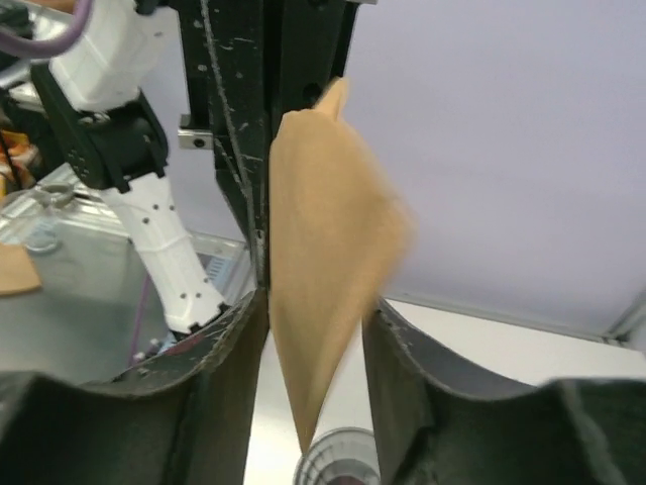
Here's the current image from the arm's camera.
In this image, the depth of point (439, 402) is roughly 6 cm.
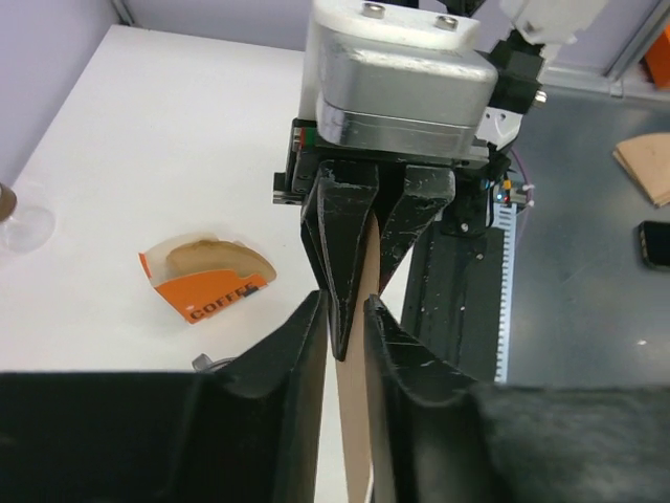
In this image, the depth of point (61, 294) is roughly 63 cm.
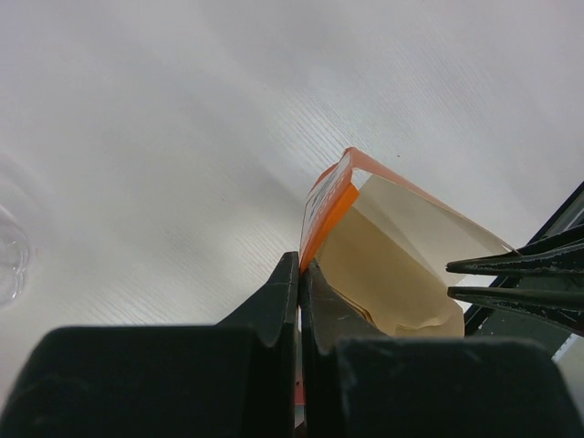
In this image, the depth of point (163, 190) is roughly 33 cm.
